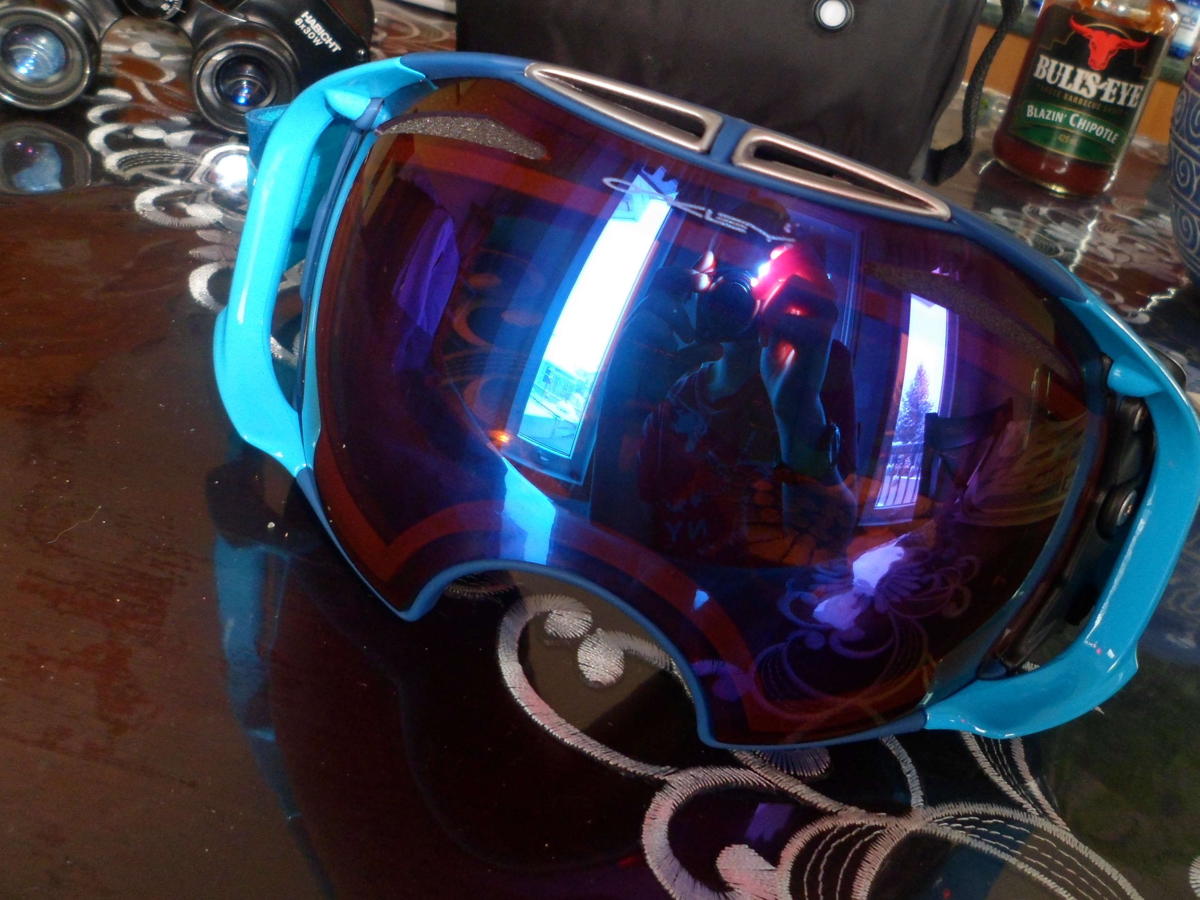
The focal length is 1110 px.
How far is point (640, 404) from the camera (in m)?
0.181
